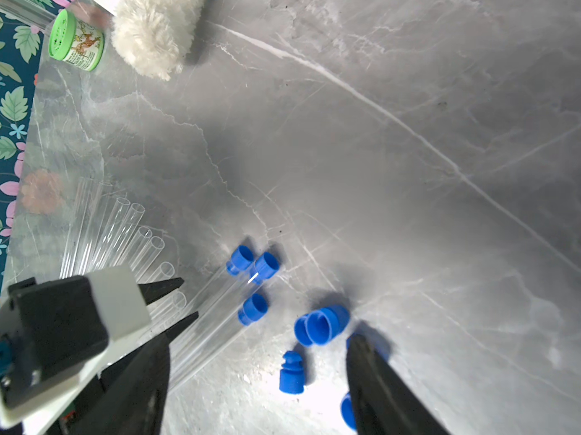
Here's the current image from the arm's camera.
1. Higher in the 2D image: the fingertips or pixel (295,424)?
The fingertips are higher in the 2D image.
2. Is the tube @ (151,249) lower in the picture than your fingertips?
No.
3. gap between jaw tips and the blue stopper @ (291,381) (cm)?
approx 10.1 cm
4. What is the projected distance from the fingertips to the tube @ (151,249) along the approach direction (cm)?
Around 17.6 cm forward.
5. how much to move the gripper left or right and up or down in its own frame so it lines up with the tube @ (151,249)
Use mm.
It's 105 mm left and 97 mm down.
